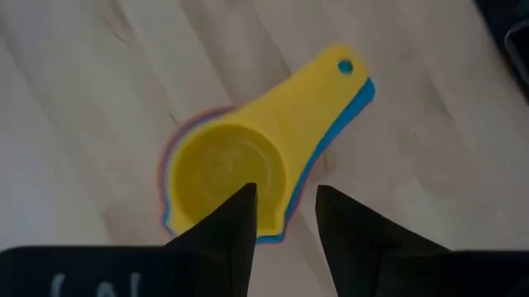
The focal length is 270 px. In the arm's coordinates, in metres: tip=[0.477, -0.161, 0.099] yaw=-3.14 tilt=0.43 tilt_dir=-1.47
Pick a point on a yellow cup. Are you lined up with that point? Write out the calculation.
Yellow cup: pixel (247, 165)
Spot straight below the gripper: (288, 190)
Gap right in the image ≈ -0.024 m
Gap up in the image ≈ 0.014 m
Image right, in the arm's axes = (cos(yaw), sin(yaw)) = (cos(-3.14), sin(-3.14)) = (-1.000, -0.002)
Image up, in the arm's axes = (-sin(yaw), cos(yaw)) = (0.002, -1.000)
Move = gap right * image right + gap up * image up = -0.024 * (-1.000, -0.002) + 0.014 * (0.002, -1.000) = (0.024, -0.014) m
Target = tip + move = (0.477, -0.161) + (0.024, -0.014) = (0.501, -0.175) m
Distance to move = sqrt(0.024^2 + (-0.014)^2) = 0.028 m
Lined up (within 0.02 m)? 0.028 >= 0.02, so no
